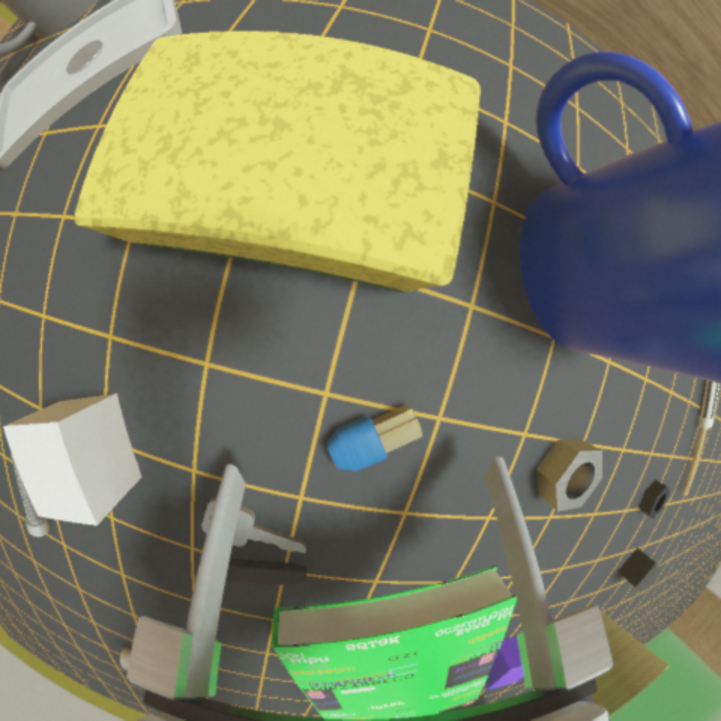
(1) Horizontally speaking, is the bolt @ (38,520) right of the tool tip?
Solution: no
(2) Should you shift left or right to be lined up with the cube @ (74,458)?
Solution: left
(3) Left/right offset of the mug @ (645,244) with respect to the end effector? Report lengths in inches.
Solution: right by 2.9 inches
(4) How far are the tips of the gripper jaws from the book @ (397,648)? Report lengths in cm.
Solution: 10.7 centimeters
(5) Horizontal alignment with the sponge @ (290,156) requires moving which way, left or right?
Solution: left
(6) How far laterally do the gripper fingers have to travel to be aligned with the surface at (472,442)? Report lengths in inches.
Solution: right by 1.8 inches
